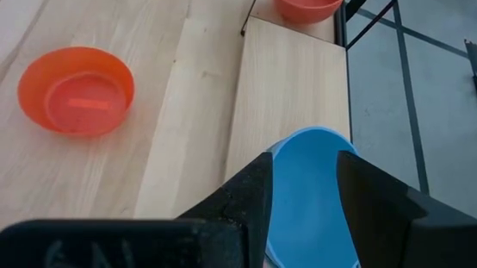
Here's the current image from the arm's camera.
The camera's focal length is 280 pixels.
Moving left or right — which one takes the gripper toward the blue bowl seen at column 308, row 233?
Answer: right
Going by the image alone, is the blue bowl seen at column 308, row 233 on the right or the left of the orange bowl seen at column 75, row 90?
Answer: right
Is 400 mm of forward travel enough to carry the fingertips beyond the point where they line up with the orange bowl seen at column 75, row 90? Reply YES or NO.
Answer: YES
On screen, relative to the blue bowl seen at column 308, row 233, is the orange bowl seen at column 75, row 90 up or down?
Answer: up
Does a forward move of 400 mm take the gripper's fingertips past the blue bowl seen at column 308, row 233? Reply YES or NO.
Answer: YES
